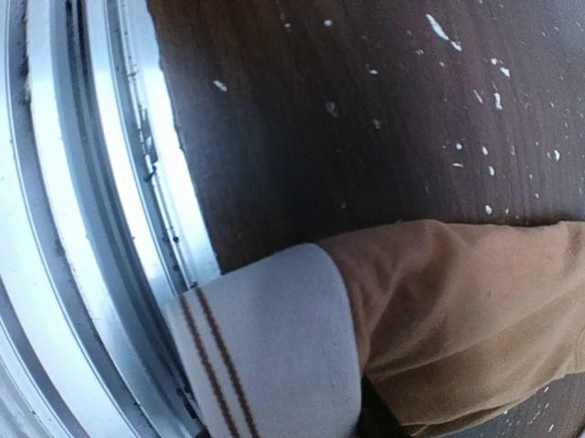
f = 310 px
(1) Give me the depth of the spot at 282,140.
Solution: Roughly 8.2cm from the viewpoint.
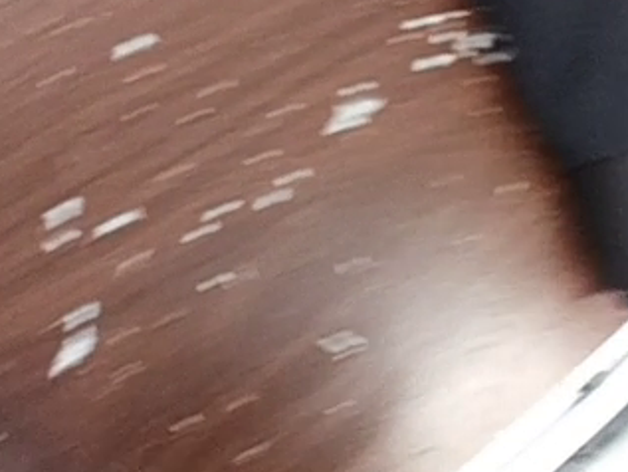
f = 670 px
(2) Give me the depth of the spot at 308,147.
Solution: Roughly 18.6cm from the viewpoint.
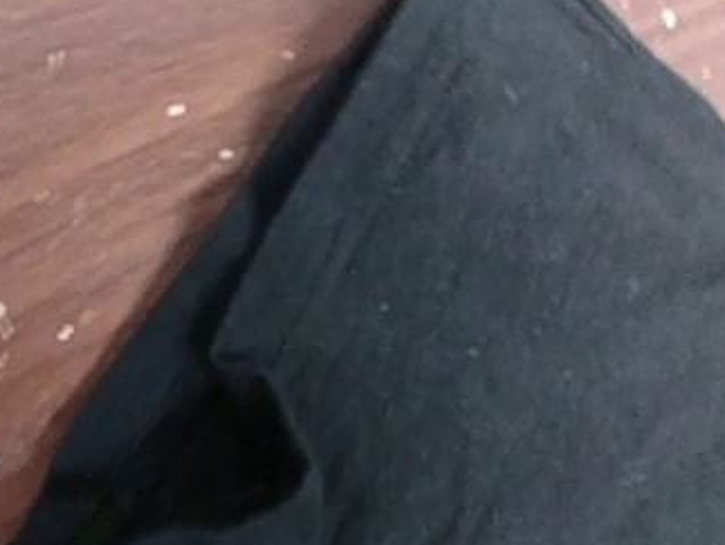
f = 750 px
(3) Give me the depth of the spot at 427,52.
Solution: Roughly 14.2cm from the viewpoint.
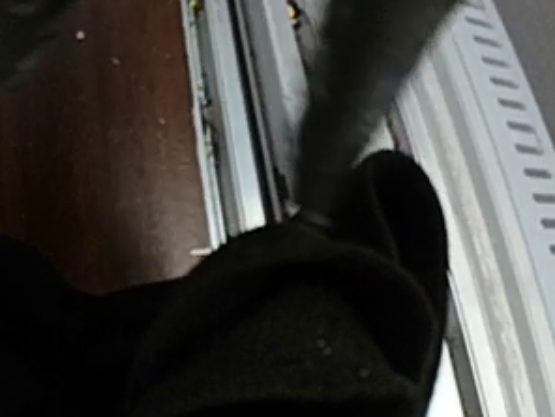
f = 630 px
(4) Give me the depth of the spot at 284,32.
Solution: Roughly 21.9cm from the viewpoint.
